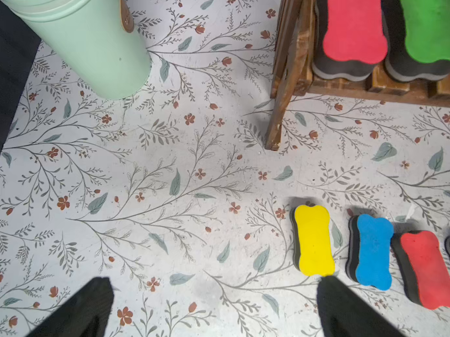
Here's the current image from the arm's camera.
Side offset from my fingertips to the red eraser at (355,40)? right: 0.089 meters
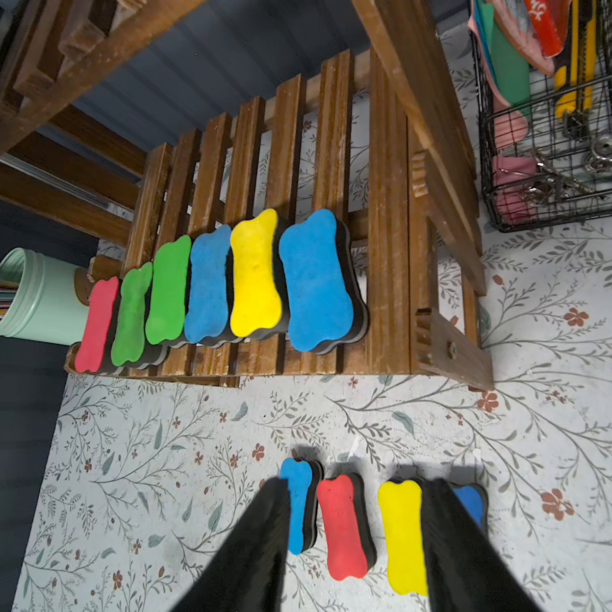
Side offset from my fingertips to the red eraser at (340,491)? left: 0.016 meters
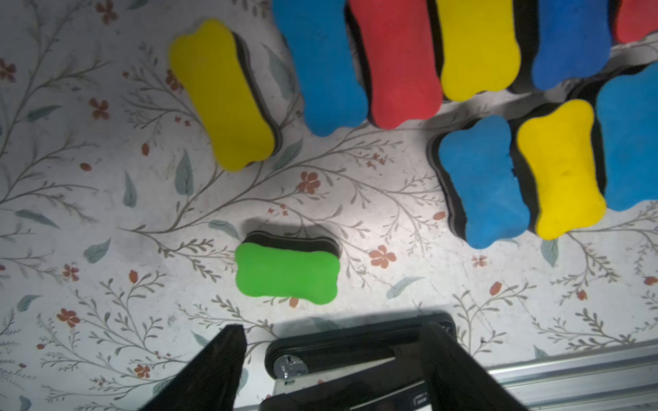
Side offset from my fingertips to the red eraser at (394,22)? right: 0.032 meters
